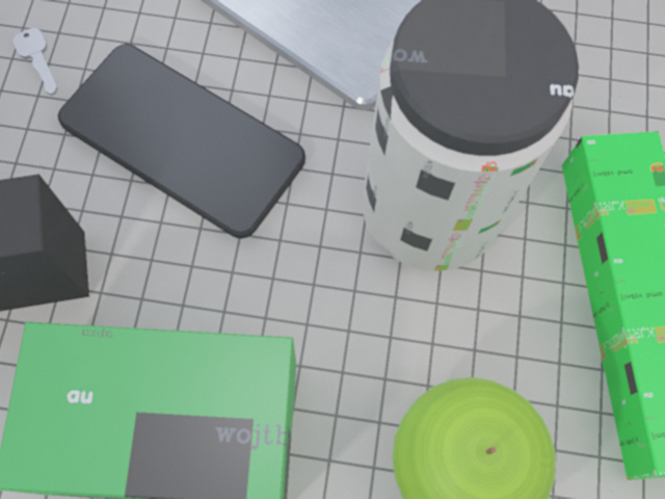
- For my depth test, please say which of the point at column 601, row 216 and the jar located at column 463, row 125 is the farther object.
= point at column 601, row 216
- whats closer to the camera the point at column 211, row 473 or the point at column 159, row 84
= point at column 211, row 473
- Out of the point at column 624, row 305 and the point at column 523, row 209, which is closer in?
= point at column 624, row 305
